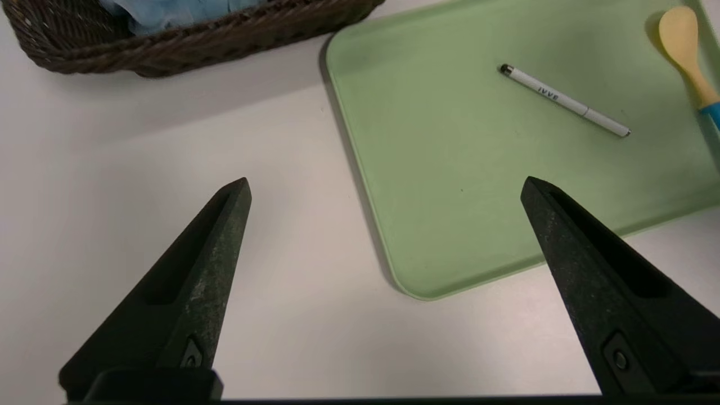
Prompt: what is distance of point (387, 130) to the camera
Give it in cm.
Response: 34.9

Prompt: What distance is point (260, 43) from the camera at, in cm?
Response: 33.3

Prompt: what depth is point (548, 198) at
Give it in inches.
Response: 4.2

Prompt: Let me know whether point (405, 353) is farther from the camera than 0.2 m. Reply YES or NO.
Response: YES

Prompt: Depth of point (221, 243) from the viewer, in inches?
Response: 3.7

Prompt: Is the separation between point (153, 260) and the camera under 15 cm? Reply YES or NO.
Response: NO

